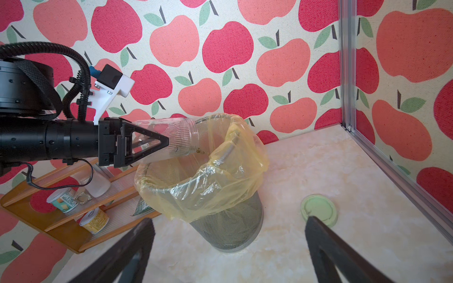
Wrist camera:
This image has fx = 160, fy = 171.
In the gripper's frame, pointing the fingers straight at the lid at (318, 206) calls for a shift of 232 mm right and 246 mm down.
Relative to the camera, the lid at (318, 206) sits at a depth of 408 mm.
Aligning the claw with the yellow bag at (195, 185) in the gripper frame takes 53 mm left and 92 mm down.
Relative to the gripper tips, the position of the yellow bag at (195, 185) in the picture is higher.
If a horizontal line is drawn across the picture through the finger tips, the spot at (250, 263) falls below it.
